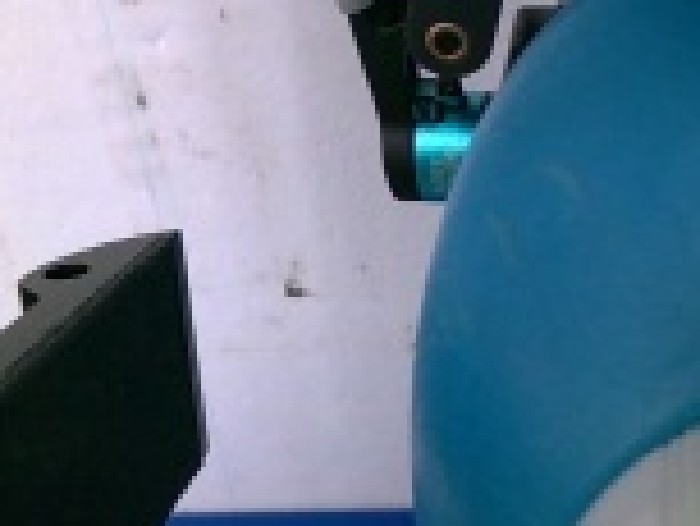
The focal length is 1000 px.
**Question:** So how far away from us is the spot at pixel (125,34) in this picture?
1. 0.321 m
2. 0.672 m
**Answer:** 1. 0.321 m

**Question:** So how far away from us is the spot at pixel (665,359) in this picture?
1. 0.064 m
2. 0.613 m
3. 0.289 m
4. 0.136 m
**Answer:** 1. 0.064 m

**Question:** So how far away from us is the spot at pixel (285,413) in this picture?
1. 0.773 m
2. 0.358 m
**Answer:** 2. 0.358 m

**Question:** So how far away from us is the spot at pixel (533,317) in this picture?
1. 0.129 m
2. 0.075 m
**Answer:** 2. 0.075 m

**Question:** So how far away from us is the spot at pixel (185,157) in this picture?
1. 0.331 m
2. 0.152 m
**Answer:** 1. 0.331 m

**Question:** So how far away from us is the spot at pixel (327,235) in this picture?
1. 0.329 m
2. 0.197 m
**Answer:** 1. 0.329 m

